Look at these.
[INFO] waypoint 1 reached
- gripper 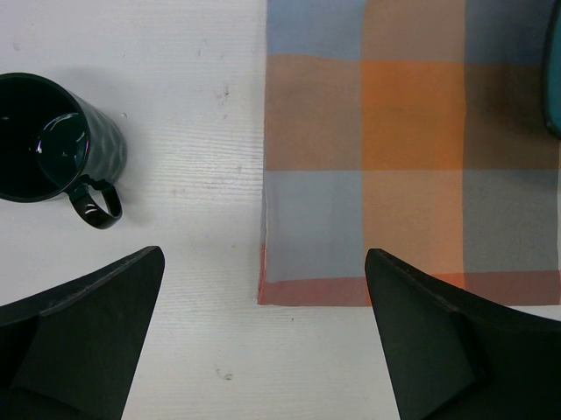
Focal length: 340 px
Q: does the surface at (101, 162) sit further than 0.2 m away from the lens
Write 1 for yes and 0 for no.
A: 1
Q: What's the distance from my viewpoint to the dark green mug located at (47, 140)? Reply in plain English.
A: Its depth is about 0.304 m.
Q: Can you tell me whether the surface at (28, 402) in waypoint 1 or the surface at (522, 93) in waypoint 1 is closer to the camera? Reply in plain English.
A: The surface at (28, 402) in waypoint 1, I think.
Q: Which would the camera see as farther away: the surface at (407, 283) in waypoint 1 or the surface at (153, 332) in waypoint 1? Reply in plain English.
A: The surface at (153, 332) in waypoint 1 lies farther out.
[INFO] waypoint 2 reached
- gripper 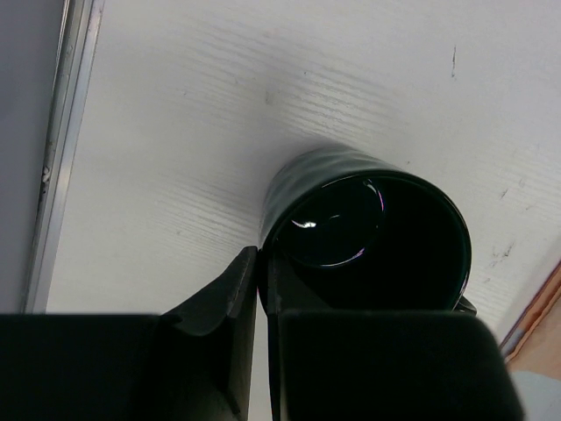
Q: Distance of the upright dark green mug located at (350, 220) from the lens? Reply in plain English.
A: 0.209 m.
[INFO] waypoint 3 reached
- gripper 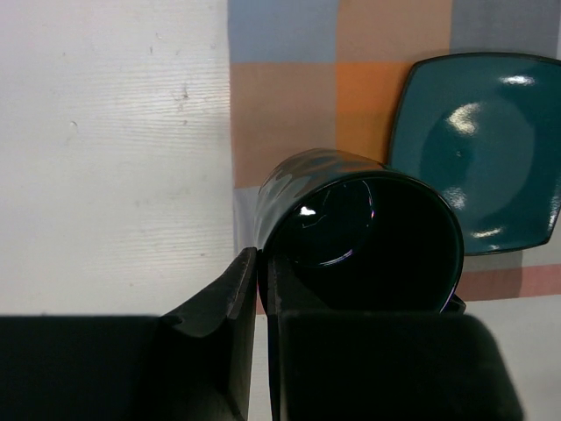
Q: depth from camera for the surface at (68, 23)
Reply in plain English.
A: Roughly 0.268 m.
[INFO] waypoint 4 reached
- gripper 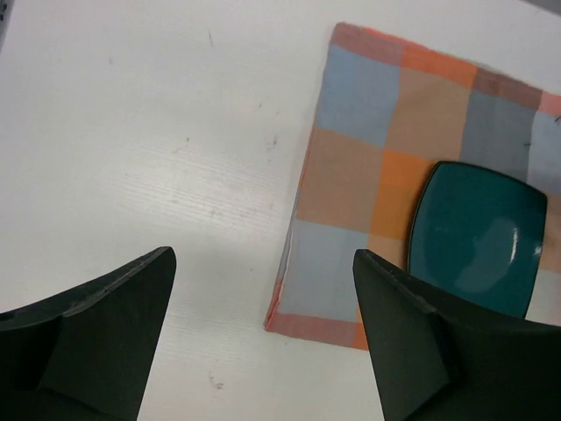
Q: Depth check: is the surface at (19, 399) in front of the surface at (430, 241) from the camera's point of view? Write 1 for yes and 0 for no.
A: 1
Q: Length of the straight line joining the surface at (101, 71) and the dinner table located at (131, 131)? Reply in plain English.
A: About 0.070 m.
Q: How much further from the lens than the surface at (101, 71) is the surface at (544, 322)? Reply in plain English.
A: Around 0.095 m, I think.
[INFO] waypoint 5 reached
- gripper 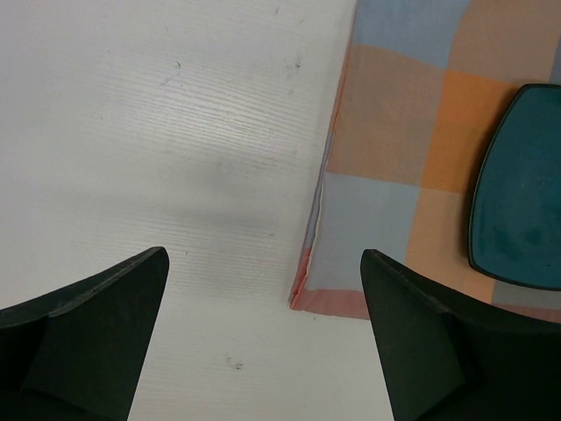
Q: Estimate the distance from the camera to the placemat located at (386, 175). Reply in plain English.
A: 0.306 m from the camera.
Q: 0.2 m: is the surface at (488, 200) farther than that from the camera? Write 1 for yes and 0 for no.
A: 1
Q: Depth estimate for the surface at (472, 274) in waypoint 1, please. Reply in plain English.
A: 0.344 m.
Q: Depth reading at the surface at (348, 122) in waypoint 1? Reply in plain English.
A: I'd say 0.328 m.
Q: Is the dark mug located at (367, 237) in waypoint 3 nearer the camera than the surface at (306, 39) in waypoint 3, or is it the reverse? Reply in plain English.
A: I'd say the dark mug located at (367, 237) in waypoint 3.
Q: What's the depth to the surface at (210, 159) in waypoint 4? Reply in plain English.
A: Depth: 0.374 m.
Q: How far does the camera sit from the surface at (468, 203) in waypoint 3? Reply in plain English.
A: The surface at (468, 203) in waypoint 3 sits about 0.332 m away.
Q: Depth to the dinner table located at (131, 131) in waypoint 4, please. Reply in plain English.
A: Maybe 0.359 m.
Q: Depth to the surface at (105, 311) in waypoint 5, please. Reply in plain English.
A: Roughly 0.097 m from the viewpoint.
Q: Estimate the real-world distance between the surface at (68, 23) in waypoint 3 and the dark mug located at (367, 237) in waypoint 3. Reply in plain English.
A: About 0.282 m, straight-line.
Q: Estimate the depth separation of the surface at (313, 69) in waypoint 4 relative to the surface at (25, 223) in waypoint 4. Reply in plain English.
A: It's 0.061 m deeper.
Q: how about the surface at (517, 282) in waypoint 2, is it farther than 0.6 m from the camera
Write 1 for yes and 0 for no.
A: 0
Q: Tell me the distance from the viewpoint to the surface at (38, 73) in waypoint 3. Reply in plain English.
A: Maybe 0.275 m.
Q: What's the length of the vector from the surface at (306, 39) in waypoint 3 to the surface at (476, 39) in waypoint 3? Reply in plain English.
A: My estimate is 0.155 m.
